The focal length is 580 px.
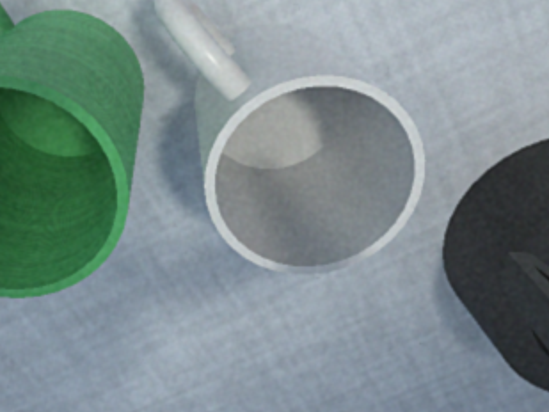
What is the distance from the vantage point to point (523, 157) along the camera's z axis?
274 mm

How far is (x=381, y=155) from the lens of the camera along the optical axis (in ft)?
0.689

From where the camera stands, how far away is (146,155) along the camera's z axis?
25.0 cm

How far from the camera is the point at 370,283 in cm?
30.2

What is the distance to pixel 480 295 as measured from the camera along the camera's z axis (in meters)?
0.267

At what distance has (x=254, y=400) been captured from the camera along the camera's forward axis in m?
0.328
